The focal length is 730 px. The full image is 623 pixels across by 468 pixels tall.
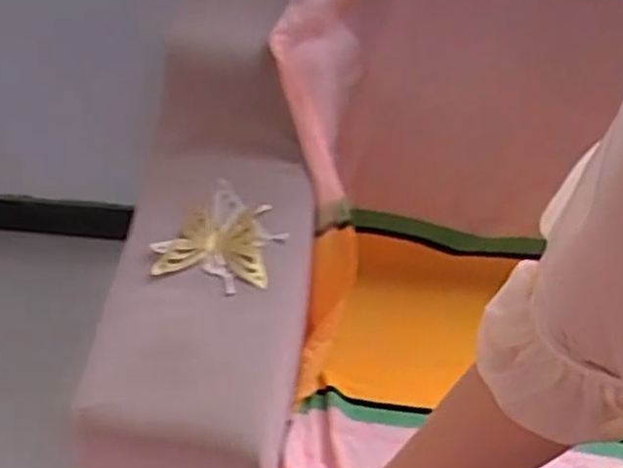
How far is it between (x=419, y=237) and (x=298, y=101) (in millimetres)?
289

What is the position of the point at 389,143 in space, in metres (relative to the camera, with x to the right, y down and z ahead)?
(0.101, -0.119, 1.039)

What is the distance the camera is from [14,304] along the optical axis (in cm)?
198.8

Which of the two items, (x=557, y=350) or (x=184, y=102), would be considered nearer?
(x=557, y=350)

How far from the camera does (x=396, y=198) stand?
1072 mm

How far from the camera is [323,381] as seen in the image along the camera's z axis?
959 mm

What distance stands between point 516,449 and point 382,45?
26.11 inches

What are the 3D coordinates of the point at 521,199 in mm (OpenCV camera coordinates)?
(291, -42, 1084)

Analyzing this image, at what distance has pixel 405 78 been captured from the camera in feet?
3.314

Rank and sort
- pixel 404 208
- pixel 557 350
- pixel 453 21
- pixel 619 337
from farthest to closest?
1. pixel 404 208
2. pixel 453 21
3. pixel 557 350
4. pixel 619 337

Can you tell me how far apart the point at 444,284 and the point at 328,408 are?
0.956 ft

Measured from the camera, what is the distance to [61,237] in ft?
6.531

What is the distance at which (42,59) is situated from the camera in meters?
1.013

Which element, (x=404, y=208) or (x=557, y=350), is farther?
(x=404, y=208)

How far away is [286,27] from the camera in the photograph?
97.6 cm

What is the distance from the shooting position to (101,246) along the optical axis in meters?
2.007

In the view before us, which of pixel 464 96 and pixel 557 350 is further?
pixel 464 96

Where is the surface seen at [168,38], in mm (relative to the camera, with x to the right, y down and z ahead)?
(-191, -251, 976)

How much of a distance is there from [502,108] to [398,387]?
39.5 centimetres

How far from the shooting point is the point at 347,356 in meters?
0.981

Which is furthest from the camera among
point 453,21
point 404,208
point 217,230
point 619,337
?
point 404,208

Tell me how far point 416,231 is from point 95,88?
0.523m

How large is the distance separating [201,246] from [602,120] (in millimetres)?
561
